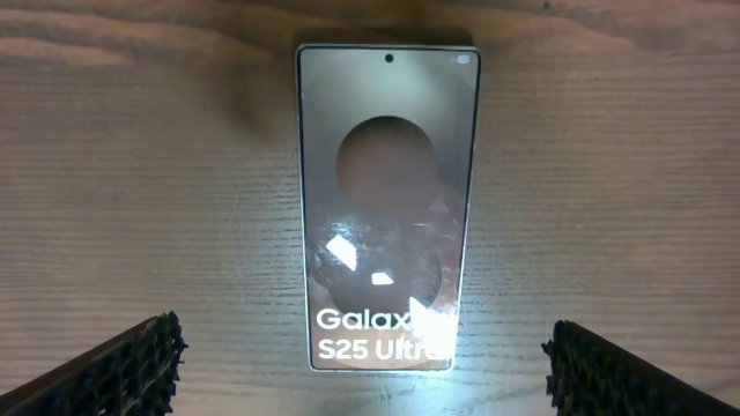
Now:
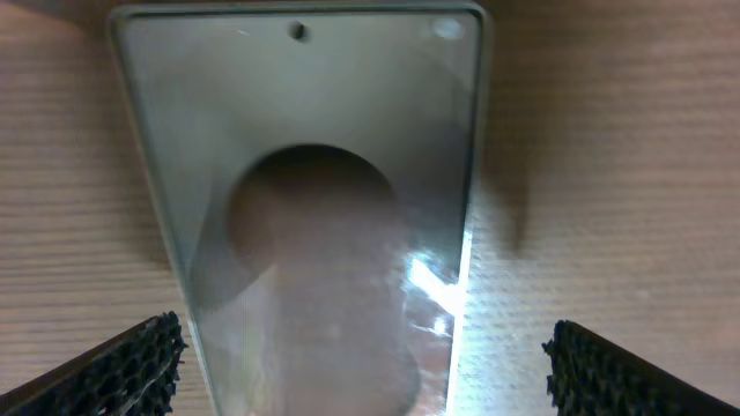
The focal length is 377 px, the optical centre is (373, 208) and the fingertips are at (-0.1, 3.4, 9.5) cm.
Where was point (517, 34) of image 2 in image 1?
[498, 64]
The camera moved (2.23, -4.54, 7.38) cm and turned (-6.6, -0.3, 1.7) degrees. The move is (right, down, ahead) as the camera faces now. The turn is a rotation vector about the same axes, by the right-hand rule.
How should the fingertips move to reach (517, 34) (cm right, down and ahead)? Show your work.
Match in image 1: (498, 64)
Lens distortion: small
Corrected for the turn = (498, 64) rotated by (6.6, 0.3, -1.7) degrees = (502, 7)
Parallax in y = 7 - 34 = -27 px
Pixels from centre = 7 - 208 = -201 px
Depth = (focal length * move down - pixels from centre * move ahead) / parallax = (377 * (-4.54) - (-201) * 7.38) / (-27) = (-1711.58 - (-1483.38)) / (-27) = -228.2 / (-27) = 8.5 cm
Right of the camera = (x - centre x) * depth / focal length = (517 - 373) * 8.5 / 377 = 3.2 cm
Down from the camera = (y - centre y) * depth / focal length = (34 - 208) * 8.5 / 377 = -3.9 cm
Offset = (right, down, depth) - fingertips = (3.2, -3.9, 8.5) - (-0.1, 3.4, 9.5) = (3.3, -7.3, -1.0) cm
Is that point where the fingertips would close? no
